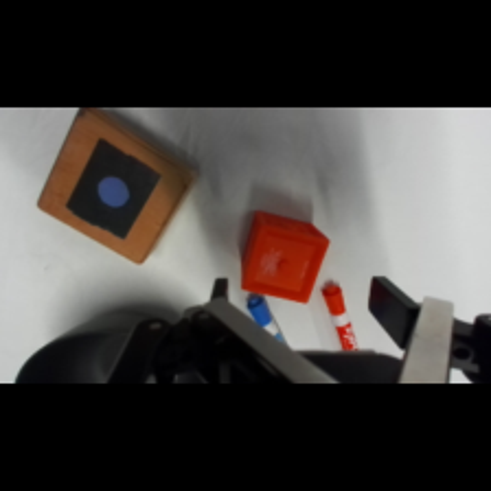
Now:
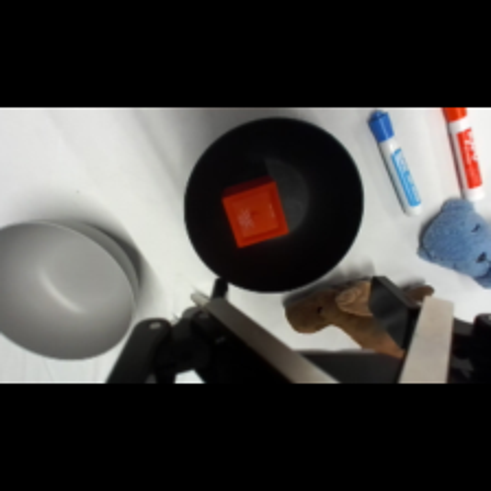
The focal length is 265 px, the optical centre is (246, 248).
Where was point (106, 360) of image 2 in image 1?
out of view
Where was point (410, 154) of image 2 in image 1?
[295, 334]
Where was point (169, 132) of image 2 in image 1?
[28, 290]
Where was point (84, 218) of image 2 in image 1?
out of view
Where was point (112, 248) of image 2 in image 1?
out of view
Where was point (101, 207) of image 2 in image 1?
out of view
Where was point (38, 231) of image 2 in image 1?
out of view
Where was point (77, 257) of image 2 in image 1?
out of view
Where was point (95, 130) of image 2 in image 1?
out of view
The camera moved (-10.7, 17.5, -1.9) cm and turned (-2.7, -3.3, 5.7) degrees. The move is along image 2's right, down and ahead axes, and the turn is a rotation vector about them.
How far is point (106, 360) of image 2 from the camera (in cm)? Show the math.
Match in image 1: out of view, so can't triangulate
Depth: about 39.7 cm
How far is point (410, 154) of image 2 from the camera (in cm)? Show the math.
Match in image 1: (295, 334)
Lens distortion: small
Without the rotation = (295, 334) rotated by (2.7, 3.3, -5.7) degrees = (318, 315)
Shift in y = 315 - 154 = 161 px
Pixels from centre = 315 - 248 = 67 px
Depth = (focal length * move down - pixels from centre * move ahead) / shift = (265 * 17.5 - 67 * (-1.9)) / 161 = (4637.5 - (-127.3)) / 161 = 4764.8 / 161 = 29.6 cm
